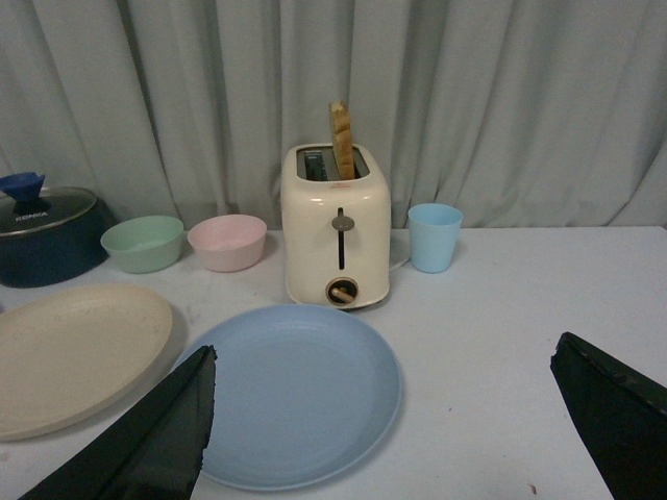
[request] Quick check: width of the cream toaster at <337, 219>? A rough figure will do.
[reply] 5 inches
